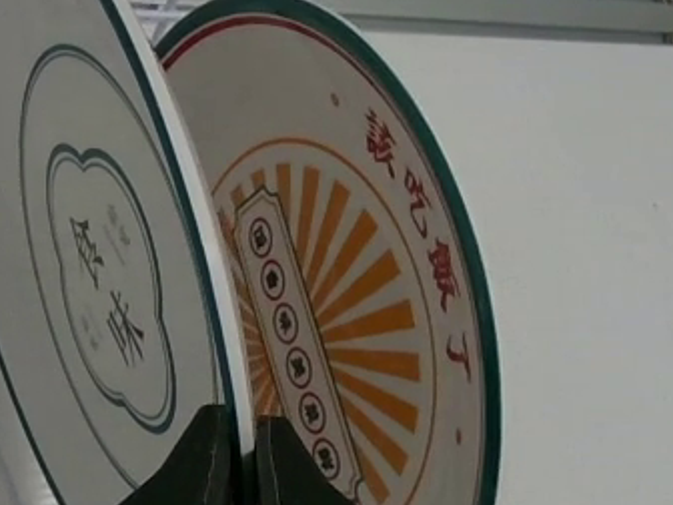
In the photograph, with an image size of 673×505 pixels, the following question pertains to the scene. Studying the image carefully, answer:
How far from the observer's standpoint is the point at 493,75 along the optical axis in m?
0.47

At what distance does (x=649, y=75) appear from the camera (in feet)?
1.75

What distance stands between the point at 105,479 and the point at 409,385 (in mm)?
94

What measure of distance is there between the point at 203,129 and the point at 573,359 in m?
0.30

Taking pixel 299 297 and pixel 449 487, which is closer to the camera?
pixel 449 487

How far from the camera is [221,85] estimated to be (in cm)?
19.7

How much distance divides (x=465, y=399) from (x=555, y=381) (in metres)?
0.30

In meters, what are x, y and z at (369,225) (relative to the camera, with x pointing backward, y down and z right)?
(-0.170, -0.005, 0.007)

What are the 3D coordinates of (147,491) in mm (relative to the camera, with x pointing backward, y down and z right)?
(-96, 30, -24)

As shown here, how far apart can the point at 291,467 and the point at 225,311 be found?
0.03 meters

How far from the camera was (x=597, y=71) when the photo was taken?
20.09 inches

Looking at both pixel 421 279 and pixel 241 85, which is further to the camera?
pixel 241 85

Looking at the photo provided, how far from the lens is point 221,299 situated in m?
0.12

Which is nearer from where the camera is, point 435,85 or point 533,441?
point 533,441

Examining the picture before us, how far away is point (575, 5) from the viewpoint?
1.757ft

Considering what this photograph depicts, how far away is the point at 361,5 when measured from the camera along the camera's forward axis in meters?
0.44

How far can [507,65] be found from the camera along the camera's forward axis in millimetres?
475

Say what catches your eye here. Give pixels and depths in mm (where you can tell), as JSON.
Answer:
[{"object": "sunburst plate", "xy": [369, 309], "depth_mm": 174}, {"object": "clover plate", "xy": [79, 269]}]
